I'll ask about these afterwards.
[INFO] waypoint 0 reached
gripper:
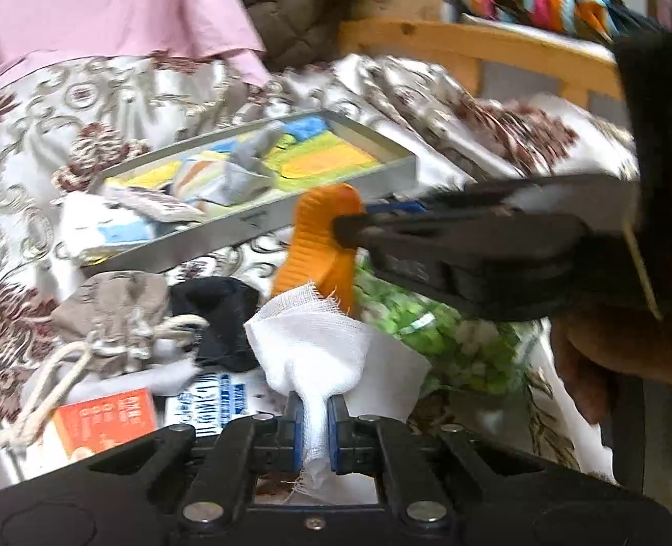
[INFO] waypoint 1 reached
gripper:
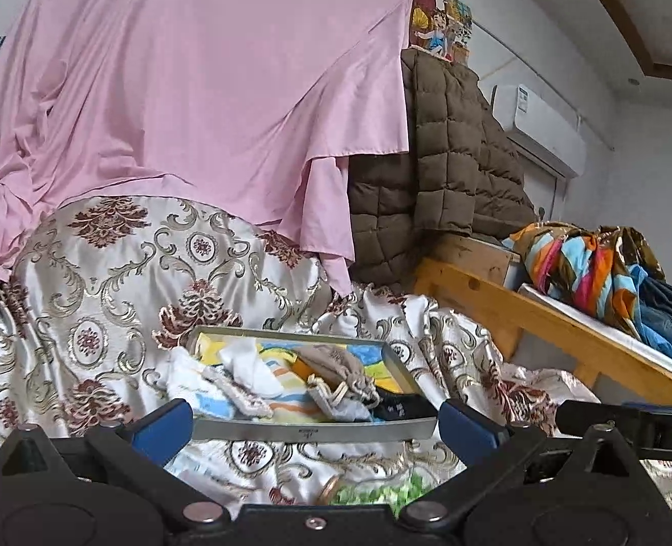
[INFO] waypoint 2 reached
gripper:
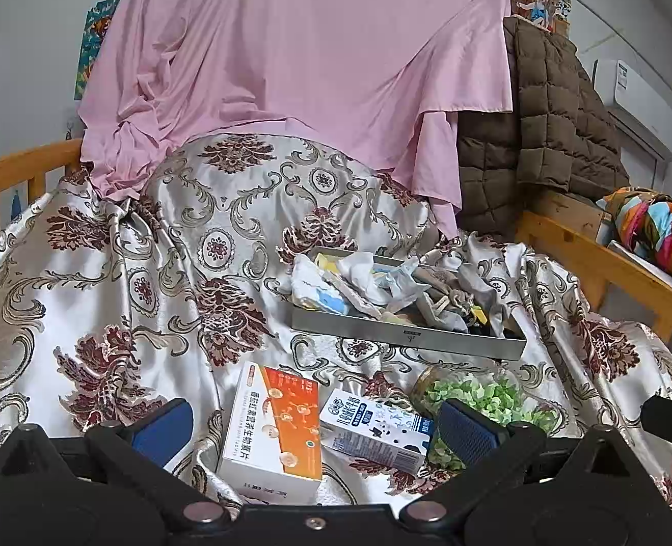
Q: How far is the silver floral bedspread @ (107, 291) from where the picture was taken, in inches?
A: 14.0 inches
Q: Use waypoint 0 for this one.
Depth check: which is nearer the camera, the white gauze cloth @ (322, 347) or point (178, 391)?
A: The white gauze cloth @ (322, 347)
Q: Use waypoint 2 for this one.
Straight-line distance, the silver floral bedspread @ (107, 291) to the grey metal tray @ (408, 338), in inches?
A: 15.3 inches
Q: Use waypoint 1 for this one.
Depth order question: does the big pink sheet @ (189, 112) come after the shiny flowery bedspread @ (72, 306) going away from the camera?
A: Yes
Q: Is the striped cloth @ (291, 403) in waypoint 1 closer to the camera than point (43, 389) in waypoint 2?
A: No
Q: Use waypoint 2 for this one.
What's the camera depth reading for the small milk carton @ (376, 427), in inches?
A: 13.7 inches
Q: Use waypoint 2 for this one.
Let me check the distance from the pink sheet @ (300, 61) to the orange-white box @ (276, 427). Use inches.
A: 42.2 inches
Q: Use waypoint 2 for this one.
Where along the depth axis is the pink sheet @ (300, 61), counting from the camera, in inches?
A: 40.5 inches
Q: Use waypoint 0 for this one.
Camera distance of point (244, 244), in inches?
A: 13.8 inches
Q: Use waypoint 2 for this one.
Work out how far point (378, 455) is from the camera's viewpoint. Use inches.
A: 12.9 inches
